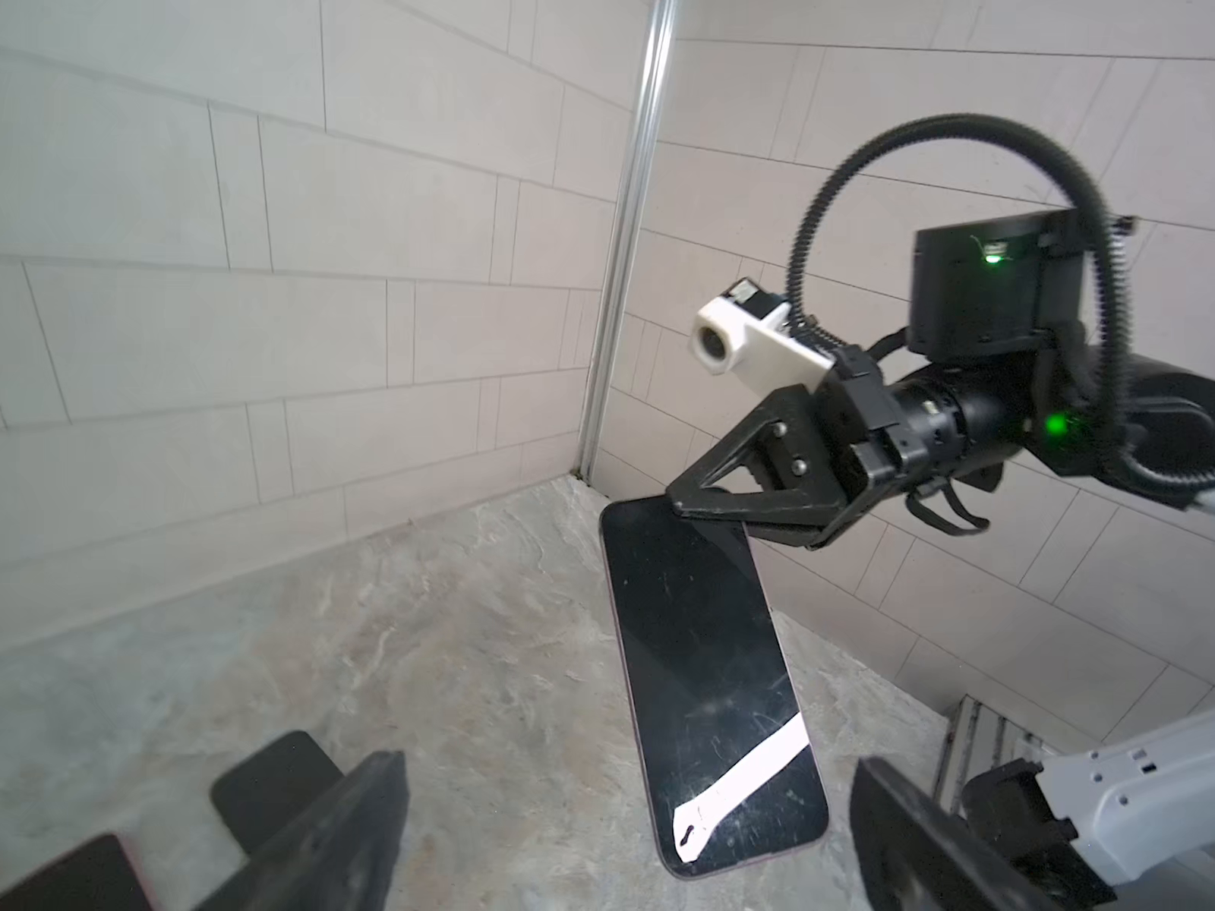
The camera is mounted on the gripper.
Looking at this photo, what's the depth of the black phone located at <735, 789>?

19.8 centimeters

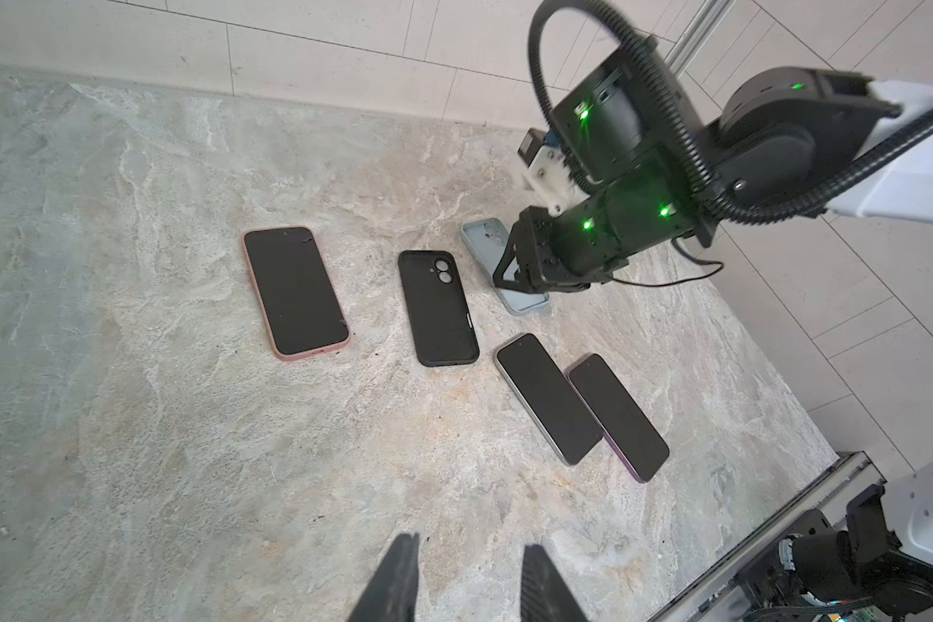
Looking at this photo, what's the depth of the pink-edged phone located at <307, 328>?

39.3 centimeters

